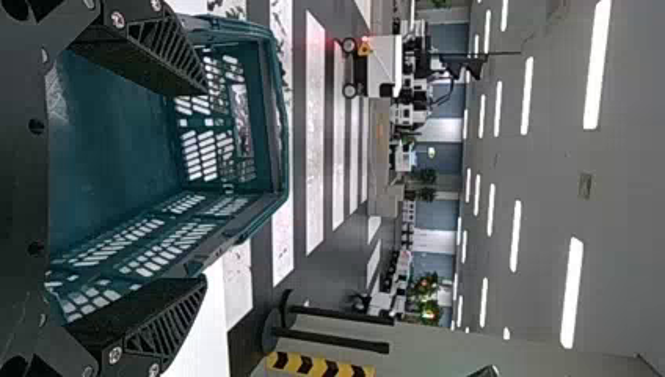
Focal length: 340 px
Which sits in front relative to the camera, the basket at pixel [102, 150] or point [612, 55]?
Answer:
The basket at pixel [102, 150]
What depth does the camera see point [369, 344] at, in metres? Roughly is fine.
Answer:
2.28 metres
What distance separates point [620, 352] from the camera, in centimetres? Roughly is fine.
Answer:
275 centimetres
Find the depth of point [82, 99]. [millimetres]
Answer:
323 millimetres
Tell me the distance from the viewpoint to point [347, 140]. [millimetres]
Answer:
4699 millimetres
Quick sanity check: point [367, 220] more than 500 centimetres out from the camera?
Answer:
Yes
